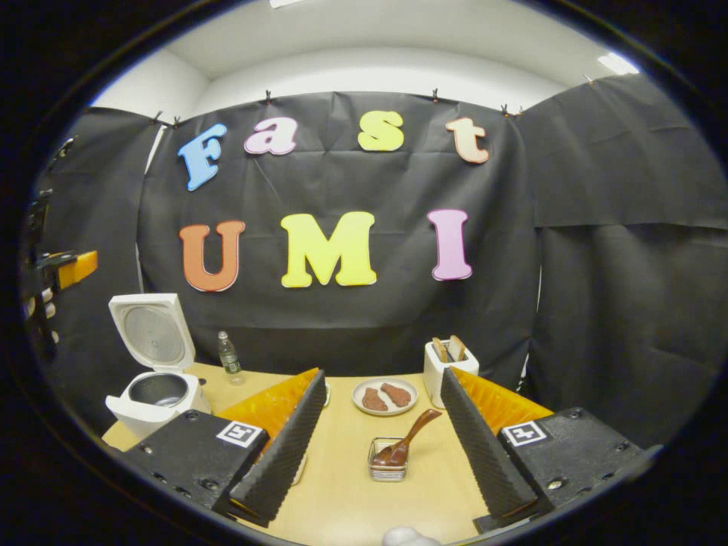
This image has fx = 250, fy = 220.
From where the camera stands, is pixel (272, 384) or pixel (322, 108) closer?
pixel (272, 384)
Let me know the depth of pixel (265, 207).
85 cm
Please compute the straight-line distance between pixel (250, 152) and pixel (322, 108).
39 cm
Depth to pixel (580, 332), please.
62 cm
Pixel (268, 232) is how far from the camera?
86 cm
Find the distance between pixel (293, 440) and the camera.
8 cm
